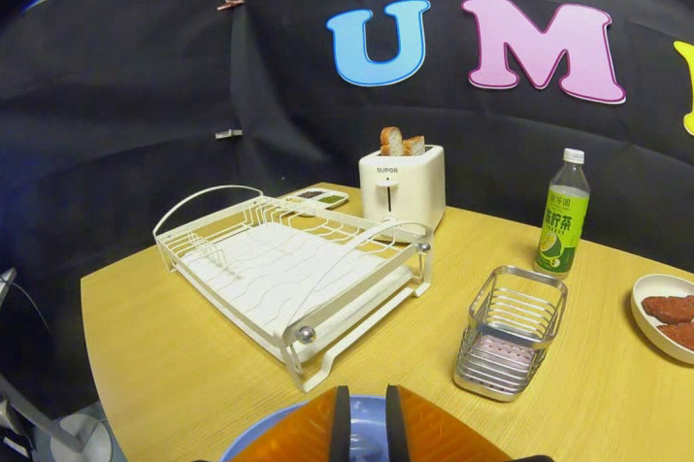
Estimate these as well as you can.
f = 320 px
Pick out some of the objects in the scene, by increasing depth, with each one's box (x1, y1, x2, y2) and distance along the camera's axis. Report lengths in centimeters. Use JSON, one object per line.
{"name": "green bottle", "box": [534, 148, 589, 278], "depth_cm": 35.1}
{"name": "metal wire basket", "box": [454, 266, 567, 402], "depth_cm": 35.2}
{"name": "white dish rack", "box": [152, 185, 433, 392], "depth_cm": 42.9}
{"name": "white toaster", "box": [359, 146, 446, 229], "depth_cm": 47.5}
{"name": "bread slice", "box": [380, 126, 403, 155], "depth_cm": 52.2}

